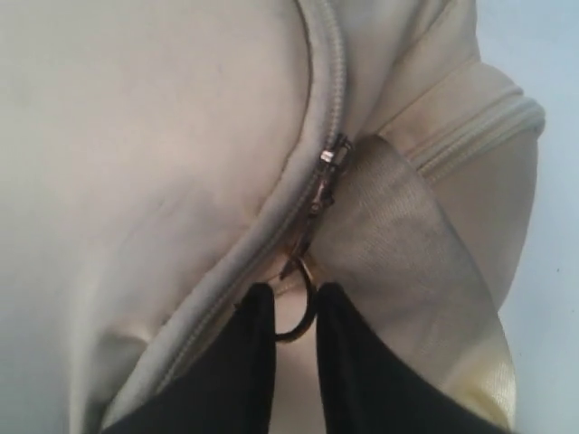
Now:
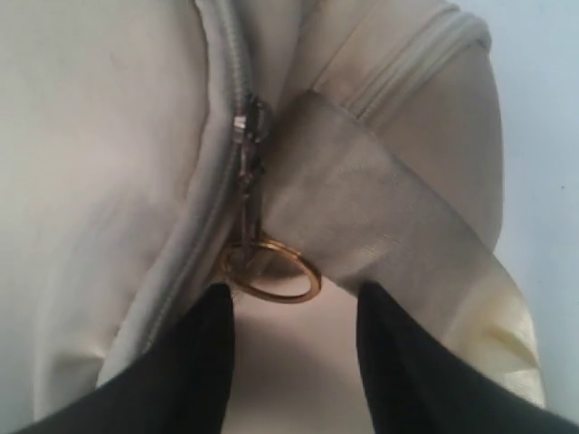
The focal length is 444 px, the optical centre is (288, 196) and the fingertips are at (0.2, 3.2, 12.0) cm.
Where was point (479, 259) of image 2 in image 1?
[486, 322]
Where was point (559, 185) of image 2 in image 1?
[556, 268]
